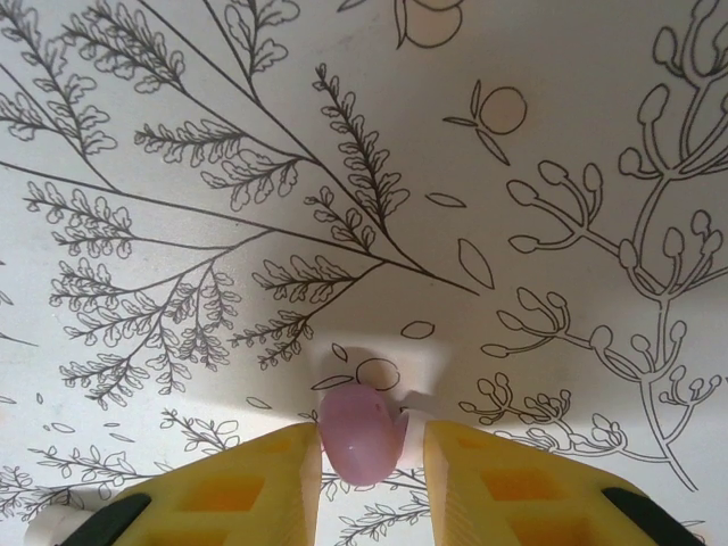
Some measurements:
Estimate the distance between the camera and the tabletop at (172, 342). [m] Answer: about 0.091 meters
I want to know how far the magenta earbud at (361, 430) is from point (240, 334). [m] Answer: about 0.031 meters
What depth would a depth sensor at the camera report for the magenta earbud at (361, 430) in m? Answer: about 0.089 meters
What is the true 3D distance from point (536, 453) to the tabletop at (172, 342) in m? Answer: about 0.072 meters
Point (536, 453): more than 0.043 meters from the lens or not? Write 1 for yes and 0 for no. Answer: 1
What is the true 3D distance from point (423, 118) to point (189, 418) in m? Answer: about 0.082 meters
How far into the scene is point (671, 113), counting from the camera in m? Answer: about 0.064 meters
